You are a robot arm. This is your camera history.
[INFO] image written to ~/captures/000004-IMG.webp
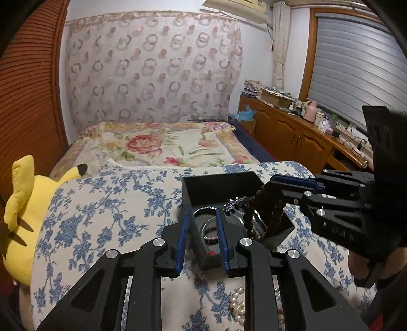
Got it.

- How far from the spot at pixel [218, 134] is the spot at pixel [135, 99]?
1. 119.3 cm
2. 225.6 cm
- 1
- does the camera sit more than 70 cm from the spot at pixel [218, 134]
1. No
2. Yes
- 2
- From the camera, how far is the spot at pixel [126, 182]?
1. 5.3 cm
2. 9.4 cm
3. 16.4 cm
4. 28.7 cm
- 4
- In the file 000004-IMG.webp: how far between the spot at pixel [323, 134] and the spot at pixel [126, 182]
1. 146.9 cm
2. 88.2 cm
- 1
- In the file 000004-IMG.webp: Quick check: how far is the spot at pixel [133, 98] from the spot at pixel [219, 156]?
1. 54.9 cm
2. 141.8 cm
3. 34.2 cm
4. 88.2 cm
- 2
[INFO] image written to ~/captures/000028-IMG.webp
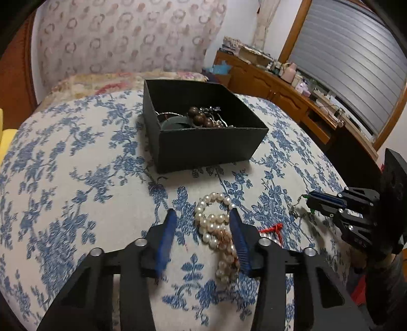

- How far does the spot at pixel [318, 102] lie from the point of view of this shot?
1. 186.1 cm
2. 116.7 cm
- 2
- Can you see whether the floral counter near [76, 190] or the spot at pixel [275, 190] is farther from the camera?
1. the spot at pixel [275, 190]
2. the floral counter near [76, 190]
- 1
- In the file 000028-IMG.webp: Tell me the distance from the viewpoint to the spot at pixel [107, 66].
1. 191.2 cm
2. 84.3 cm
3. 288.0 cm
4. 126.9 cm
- 4
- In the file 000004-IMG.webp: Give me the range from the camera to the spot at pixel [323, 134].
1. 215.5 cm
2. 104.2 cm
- 2
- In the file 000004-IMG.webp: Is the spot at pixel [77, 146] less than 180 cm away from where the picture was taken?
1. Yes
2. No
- 1
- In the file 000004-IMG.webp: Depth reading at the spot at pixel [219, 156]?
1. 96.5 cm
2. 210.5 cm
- 1
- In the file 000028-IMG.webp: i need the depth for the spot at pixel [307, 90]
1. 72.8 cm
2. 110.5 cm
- 2
